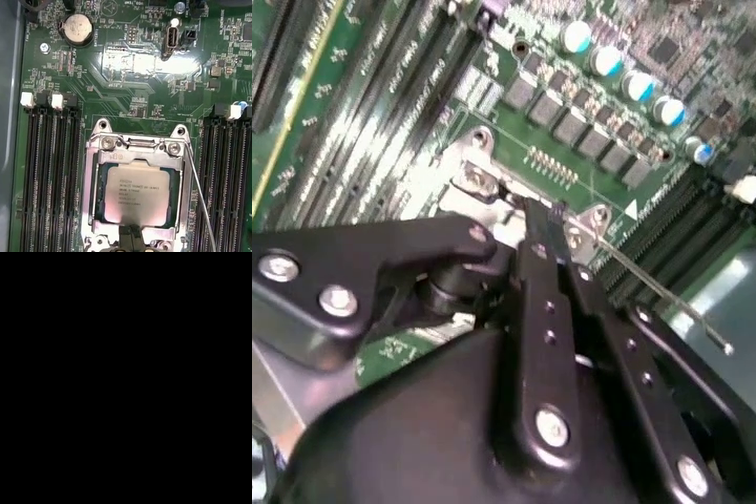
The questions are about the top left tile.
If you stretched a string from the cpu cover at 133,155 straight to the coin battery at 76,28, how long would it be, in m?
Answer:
0.097 metres
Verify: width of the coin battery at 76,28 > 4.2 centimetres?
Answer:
no
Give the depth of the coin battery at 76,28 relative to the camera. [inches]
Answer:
6.2 inches
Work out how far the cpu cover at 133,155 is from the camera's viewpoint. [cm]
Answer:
15.7 centimetres
